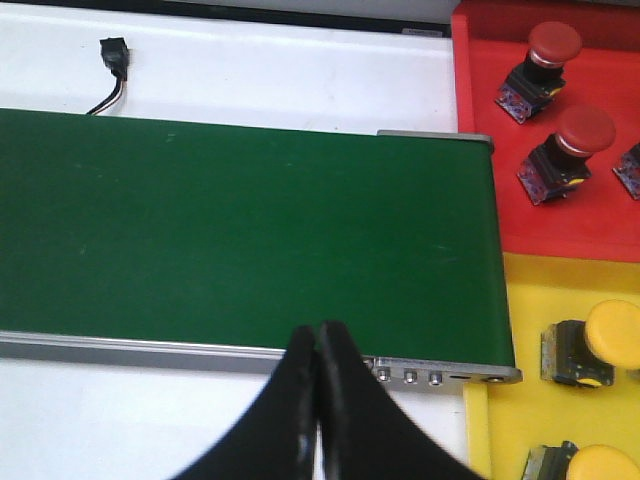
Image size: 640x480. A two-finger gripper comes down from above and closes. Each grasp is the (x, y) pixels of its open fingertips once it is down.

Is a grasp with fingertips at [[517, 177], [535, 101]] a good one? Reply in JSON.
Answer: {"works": false, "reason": "slips"}

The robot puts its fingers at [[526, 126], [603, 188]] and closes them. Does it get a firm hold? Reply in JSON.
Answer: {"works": true}

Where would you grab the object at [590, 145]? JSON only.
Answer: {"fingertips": [[529, 130], [604, 177]]}

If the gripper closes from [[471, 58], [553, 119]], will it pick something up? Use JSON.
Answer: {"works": false, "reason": "misses"}

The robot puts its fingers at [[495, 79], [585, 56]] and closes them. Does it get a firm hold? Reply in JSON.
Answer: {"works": true}

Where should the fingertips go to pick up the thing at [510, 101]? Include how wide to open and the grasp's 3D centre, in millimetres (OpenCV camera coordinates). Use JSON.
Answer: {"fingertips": [[504, 52], [577, 83]], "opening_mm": 60, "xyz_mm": [175, -126, 388]}

